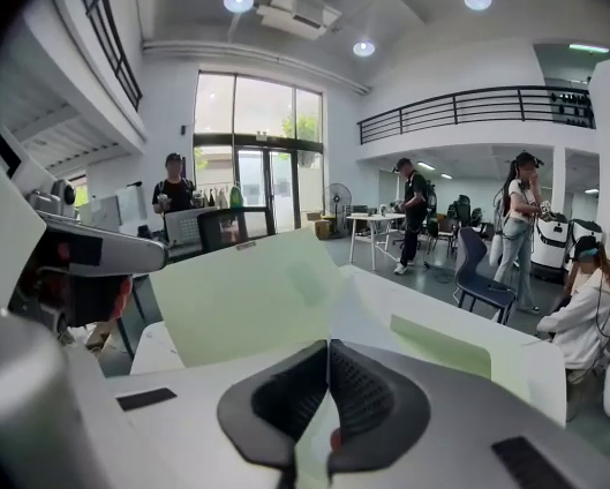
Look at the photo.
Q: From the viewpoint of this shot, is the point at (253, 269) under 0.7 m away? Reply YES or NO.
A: YES
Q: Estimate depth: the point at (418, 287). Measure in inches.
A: about 77.2 in
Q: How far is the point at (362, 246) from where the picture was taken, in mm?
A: about 4081 mm
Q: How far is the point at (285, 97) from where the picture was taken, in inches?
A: about 174.7 in
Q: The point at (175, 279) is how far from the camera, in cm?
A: about 23.4 cm
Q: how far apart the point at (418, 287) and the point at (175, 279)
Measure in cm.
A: about 245.5 cm
